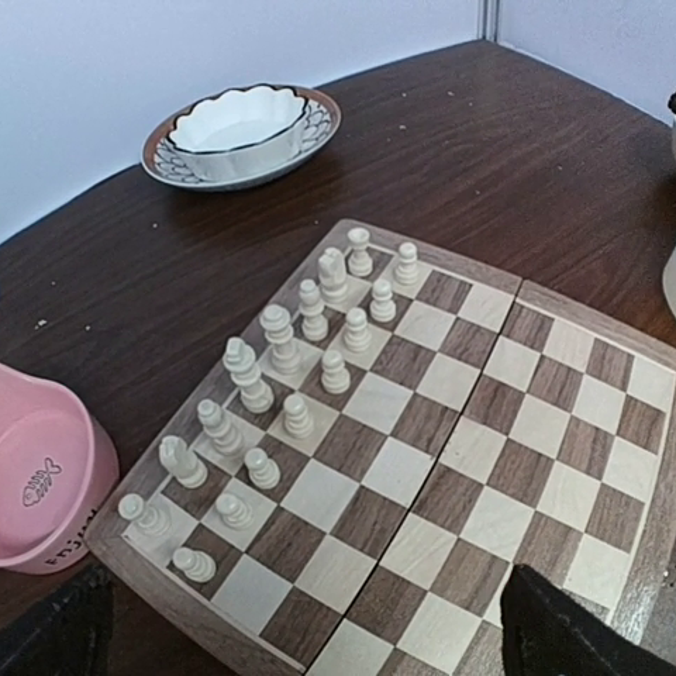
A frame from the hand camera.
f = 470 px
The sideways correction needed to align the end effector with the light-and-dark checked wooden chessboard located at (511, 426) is 110 millimetres right.
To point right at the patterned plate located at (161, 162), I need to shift 147 millimetres left and 80 millimetres up.
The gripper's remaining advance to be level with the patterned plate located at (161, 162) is 404 millimetres.
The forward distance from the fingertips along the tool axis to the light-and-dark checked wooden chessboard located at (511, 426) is 139 millimetres.
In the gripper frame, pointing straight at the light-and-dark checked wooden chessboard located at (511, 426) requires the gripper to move down.
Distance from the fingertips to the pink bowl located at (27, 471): 267 millimetres.
